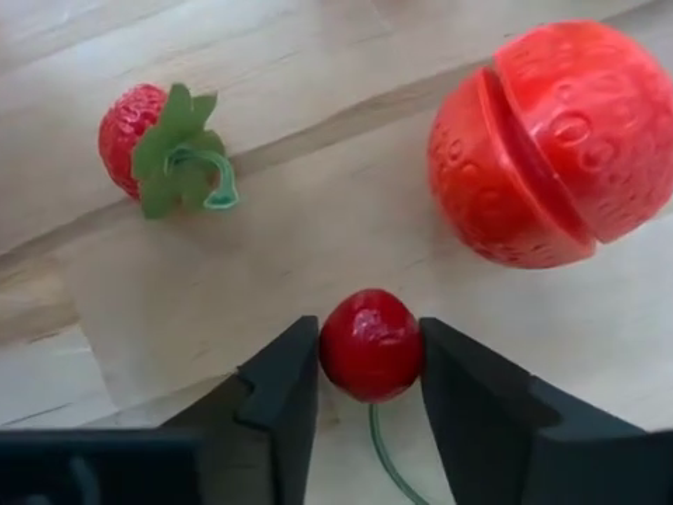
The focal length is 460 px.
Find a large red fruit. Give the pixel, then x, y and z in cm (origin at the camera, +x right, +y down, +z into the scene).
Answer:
(560, 140), at (3.3, -1.7, 6.8)

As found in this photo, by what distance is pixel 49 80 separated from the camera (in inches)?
4.22

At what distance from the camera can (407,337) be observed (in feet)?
0.309

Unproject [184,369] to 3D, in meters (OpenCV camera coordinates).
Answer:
(-0.038, 0.029, 0.112)

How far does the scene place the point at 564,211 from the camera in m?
0.074

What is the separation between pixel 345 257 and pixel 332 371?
0.029m

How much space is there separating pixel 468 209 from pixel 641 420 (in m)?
0.084

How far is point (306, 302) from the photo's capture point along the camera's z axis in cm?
11.2

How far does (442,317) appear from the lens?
113 millimetres

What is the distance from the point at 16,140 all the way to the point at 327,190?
7.7 centimetres

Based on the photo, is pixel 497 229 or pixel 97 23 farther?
pixel 97 23

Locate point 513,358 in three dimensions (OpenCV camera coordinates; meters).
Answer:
(0.044, 0.027, 0.114)

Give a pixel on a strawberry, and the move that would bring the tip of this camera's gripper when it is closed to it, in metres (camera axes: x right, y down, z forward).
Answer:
(149, 140), offset (-0.043, -0.041, -0.024)

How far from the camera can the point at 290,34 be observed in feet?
0.353

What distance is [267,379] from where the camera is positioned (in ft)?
0.235

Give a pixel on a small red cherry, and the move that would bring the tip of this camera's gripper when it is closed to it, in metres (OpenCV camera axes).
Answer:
[369, 344], offset (-0.001, -0.002, -0.017)

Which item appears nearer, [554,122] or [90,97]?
[554,122]

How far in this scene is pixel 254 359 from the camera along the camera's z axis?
7.9 centimetres

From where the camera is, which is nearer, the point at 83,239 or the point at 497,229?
the point at 497,229

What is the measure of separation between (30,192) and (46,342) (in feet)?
0.123
